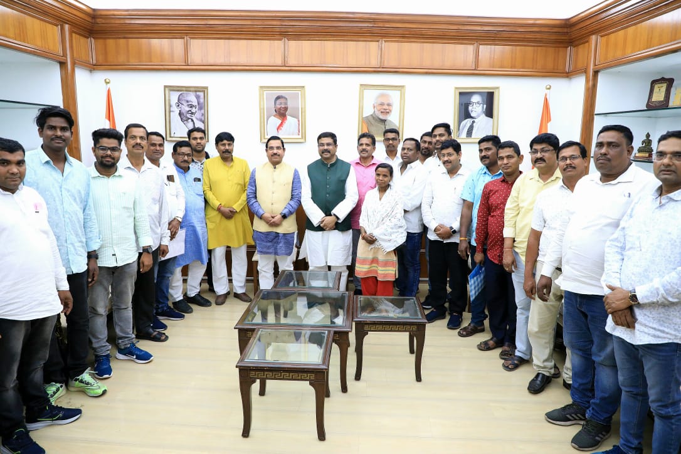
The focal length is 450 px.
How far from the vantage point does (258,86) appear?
5488mm

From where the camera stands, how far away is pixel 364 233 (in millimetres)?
4012

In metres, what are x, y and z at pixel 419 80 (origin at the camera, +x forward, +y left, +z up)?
(5.51, -0.97, 1.79)

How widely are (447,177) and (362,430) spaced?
2.38m

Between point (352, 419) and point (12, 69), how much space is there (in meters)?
4.88

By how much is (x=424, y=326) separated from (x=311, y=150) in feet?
10.7

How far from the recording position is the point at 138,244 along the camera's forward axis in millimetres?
3299

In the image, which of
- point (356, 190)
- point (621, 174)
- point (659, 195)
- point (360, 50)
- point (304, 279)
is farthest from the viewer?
point (360, 50)

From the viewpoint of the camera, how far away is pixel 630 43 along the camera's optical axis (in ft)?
14.3

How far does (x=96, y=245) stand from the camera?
2.89 meters

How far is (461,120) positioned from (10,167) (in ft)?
15.4

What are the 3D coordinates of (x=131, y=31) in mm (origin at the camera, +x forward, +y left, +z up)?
(5328, 2469, 2306)

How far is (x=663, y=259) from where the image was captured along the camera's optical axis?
1.87 meters

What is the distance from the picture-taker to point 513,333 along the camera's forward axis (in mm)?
3562

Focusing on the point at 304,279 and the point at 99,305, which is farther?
the point at 304,279

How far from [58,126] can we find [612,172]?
9.98 feet

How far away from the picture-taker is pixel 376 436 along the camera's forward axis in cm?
249

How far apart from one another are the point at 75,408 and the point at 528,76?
5.62 m

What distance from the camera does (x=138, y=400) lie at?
284cm

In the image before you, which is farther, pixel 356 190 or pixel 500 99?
pixel 500 99

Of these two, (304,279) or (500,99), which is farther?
(500,99)

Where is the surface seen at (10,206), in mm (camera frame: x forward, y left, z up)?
(2160, 1577, 98)

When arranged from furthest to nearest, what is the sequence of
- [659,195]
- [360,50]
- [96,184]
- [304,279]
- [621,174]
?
1. [360,50]
2. [304,279]
3. [96,184]
4. [621,174]
5. [659,195]
